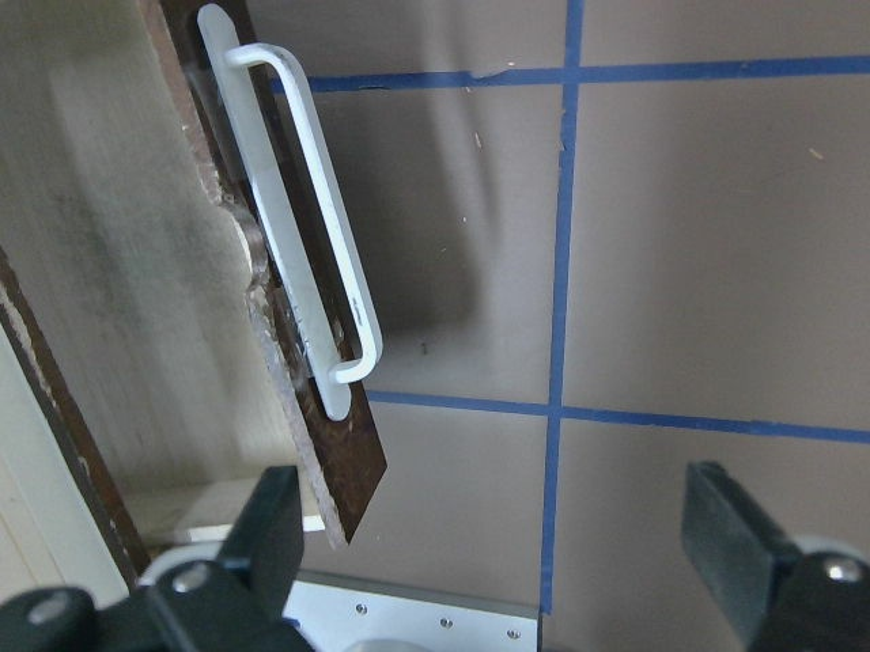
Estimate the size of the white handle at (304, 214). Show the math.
Real size ≈ 15.8 cm
Opposite edges: (250, 45), (357, 379)
Size in pixels = √((357 − 250)² + (379 − 45)²) = 351 px
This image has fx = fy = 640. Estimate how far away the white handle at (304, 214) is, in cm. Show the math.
Depth = focal length × real size ÷ size in pixels = 640 × 15.8 ÷ 351 = 28.8 cm
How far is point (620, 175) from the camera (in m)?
0.407
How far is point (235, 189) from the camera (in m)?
0.274
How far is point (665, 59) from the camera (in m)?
0.377
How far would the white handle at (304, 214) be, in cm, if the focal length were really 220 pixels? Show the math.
Depth = focal length × real size ÷ size in pixels = 220 × 15.8 ÷ 351 = 9.9 cm
